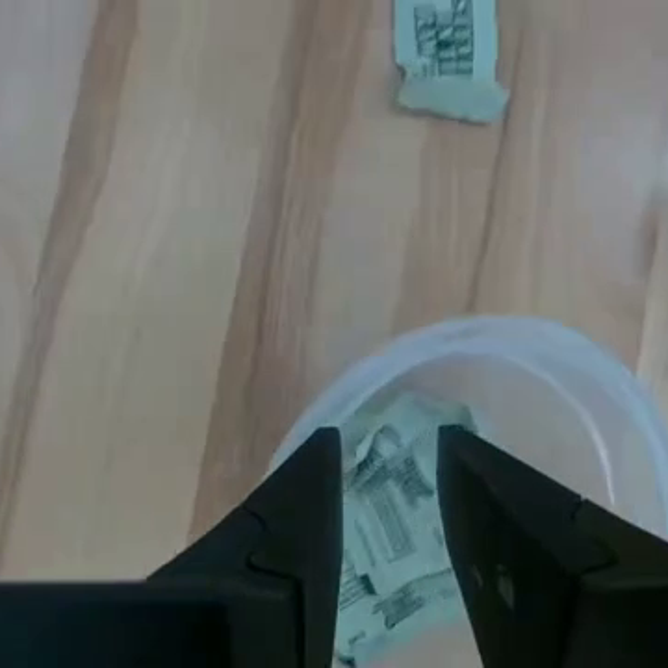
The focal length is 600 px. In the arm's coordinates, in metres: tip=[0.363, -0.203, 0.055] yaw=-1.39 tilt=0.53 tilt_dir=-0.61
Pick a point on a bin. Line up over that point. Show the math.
Bin: pixel (603, 418)
Going straight down, the gripper lands at: (289, 414)
Error right in the image ≈ 0.109 m
Error up in the image ≈ -0.007 m
Image right, in the arm's axes = (cos(yaw), sin(yaw)) = (cos(-1.39), sin(-1.39)) = (0.180, -0.984)
Image up, in the arm's axes = (-sin(yaw), cos(yaw)) = (0.984, 0.180)
Move = error right * image right + error up * image up = 0.109 * (0.180, -0.984) + (-0.007) * (0.984, 0.180) = (0.013, -0.109) m
New position = tip + move = (0.363, -0.203) + (0.013, -0.109) = (0.376, -0.312) m
Distance to move = sqrt(0.013^2 + (-0.109)^2) = 0.110 m
Lined up before the move (within 0.02 m)? 0.110 >= 0.02, so no
